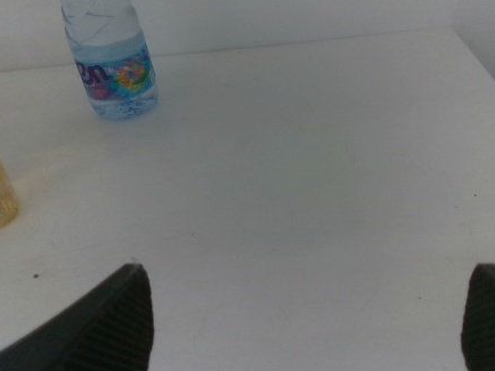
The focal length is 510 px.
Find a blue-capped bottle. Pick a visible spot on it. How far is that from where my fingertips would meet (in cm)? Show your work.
Where the fingertips would meet: pixel (304, 307), depth ≈ 11.9 cm
Blue-capped bottle: pixel (104, 32), depth ≈ 44.9 cm
Forward = object depth - fingertip depth = 44.9 - 11.9 = 33.0 cm
Right of the fingertips ≈ -15.4 cm
Down from the fingertips ≈ -15.0 cm
Total distance = sqrt(forward^2 + right^2 + down^2) = sqrt(33.0^2 + (-15.4)^2 + (-15.0)^2) = 39.4 cm
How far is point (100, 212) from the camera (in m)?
0.382
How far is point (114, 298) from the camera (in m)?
0.098
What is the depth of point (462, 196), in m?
0.361
